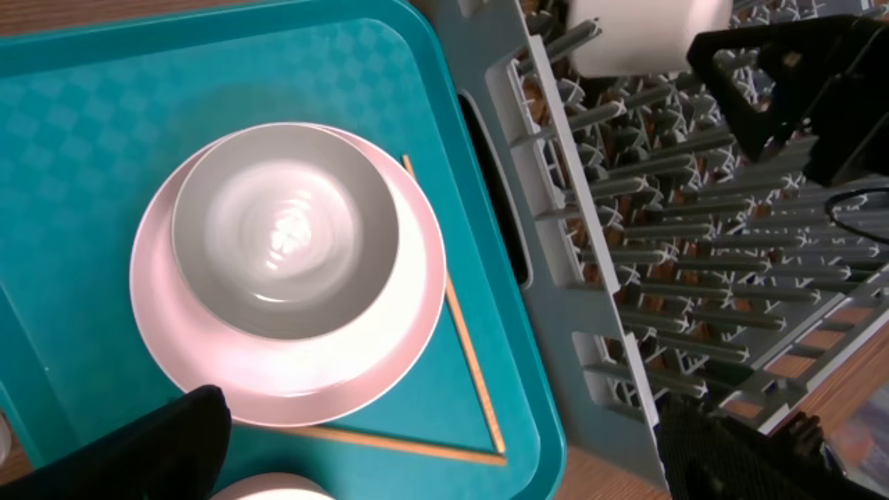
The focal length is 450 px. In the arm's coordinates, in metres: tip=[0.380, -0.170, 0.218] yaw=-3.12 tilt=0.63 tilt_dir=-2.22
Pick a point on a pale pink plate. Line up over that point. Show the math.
Pale pink plate: at (295, 382)
Spot straight below the gripper: (310, 312)
Offset right in the picture ≈ -0.005 m
Offset up in the picture ≈ -0.048 m
Picture right, in the arm's axes = (cos(yaw), sin(yaw)) = (cos(-3.12), sin(-3.12)) = (-1.000, -0.022)
Picture up, in the arm's axes = (-sin(yaw), cos(yaw)) = (0.022, -1.000)
Move = offset right × picture right + offset up × picture up = -0.005 × (-1.000, -0.022) + (-0.048) × (0.022, -1.000) = (0.004, 0.048) m
New position = tip + move = (0.380, -0.170) + (0.004, 0.048) = (0.384, -0.122) m
Distance to move = √(0.004² + 0.048²) = 0.048 m
Already lined up (within 0.02 m)? 0.048 ≥ 0.02, so no
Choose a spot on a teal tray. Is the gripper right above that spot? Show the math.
Teal tray: at (125, 92)
Spot straight below the gripper: (310, 312)
Offset right in the picture ≈ -0.102 m
Offset up in the picture ≈ 0.127 m
Picture right, in the arm's axes = (cos(yaw), sin(yaw)) = (cos(-3.12), sin(-3.12)) = (-1.000, -0.022)
Picture up, in the arm's axes = (-sin(yaw), cos(yaw)) = (0.022, -1.000)
Move = offset right × picture right + offset up × picture up = -0.102 × (-1.000, -0.022) + 0.127 × (0.022, -1.000) = (0.105, -0.125) m
New position = tip + move = (0.380, -0.170) + (0.105, -0.125) = (0.485, -0.295) m
Distance to move = √(0.105² + (-0.125)²) = 0.163 m
Lined up (within 0.02 m)? 0.163 ≥ 0.02, so no
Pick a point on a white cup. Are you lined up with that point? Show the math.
White cup: at (649, 28)
Spot straight below the gripper: (310, 312)
Offset right in the picture ≈ 0.192 m
Offset up in the picture ≈ 0.180 m
Picture right, in the arm's axes = (cos(yaw), sin(yaw)) = (cos(-3.12), sin(-3.12)) = (-1.000, -0.022)
Picture up, in the arm's axes = (-sin(yaw), cos(yaw)) = (0.022, -1.000)
Move = offset right × picture right + offset up × picture up = 0.192 × (-1.000, -0.022) + 0.180 × (0.022, -1.000) = (-0.188, -0.184) m
New position = tip + move = (0.380, -0.170) + (-0.188, -0.184) = (0.192, -0.354) m
Distance to move = √((-0.188)² + (-0.184)²) = 0.263 m
Lined up (within 0.02 m)? 0.263 ≥ 0.02, so no
